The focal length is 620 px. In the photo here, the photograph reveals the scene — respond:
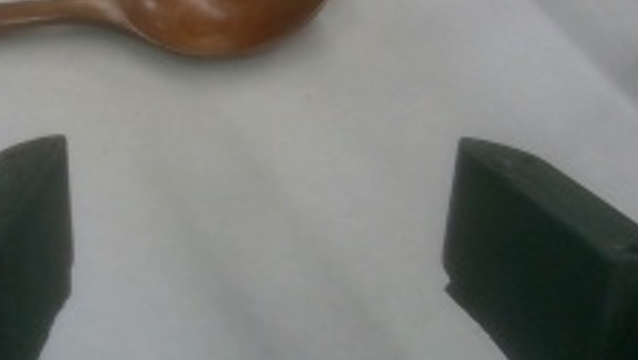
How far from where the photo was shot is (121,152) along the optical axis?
182 mm

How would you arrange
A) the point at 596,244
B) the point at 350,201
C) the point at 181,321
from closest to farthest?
the point at 596,244, the point at 181,321, the point at 350,201

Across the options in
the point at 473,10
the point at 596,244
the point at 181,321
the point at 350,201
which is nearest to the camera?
the point at 596,244

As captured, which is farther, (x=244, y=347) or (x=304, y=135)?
(x=304, y=135)

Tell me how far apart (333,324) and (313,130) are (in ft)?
0.192

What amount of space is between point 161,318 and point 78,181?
47 mm

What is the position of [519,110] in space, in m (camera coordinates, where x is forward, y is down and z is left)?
(0.213, -0.023, -0.063)

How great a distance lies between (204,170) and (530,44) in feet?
0.389

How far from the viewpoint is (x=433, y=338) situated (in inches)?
7.28

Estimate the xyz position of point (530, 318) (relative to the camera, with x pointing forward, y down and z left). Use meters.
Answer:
(0.087, 0.017, -0.026)

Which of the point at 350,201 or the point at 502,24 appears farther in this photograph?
the point at 502,24

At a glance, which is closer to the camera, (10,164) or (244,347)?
(10,164)

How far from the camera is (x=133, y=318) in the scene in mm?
169

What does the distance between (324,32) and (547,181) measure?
132 mm

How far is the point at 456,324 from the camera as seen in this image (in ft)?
0.615

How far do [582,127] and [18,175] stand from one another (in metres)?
0.185

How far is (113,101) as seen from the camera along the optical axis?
187mm

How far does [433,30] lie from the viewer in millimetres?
217

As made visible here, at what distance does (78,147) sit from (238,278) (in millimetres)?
62

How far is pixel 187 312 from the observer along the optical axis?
17.3 centimetres

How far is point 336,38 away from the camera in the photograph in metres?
0.209

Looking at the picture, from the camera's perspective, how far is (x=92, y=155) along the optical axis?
18.0 centimetres

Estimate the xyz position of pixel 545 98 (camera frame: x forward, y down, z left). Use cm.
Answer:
(21.7, -2.7, -7.2)
